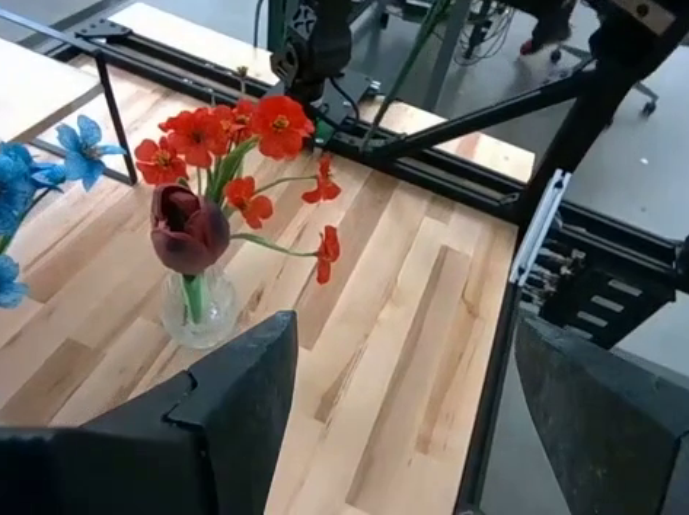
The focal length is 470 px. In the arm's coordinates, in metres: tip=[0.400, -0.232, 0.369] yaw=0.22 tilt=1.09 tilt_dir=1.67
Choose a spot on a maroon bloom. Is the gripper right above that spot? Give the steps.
Maroon bloom: pixel (179, 230)
Where the gripper would land: below the picture
Error right in the picture ≈ -0.080 m
Error up in the picture ≈ 0.084 m
Picture right, in the arm's axes = (cos(yaw), sin(yaw)) = (cos(0.22), sin(0.22)) = (0.976, 0.218)
Picture up, in the arm's axes = (-sin(yaw), cos(yaw)) = (-0.218, 0.976)
Move = error right × picture right + error up × picture up = -0.080 × (0.976, 0.218) + 0.084 × (-0.218, 0.976) = (-0.096, 0.065) m
New position = tip + move = (0.400, -0.232) + (-0.096, 0.065) = (0.304, -0.167) m
Length of the move = √((-0.096)² + 0.065²) = 0.116 m
Lined up (within 0.02 m)? 0.116 ≥ 0.02, so no
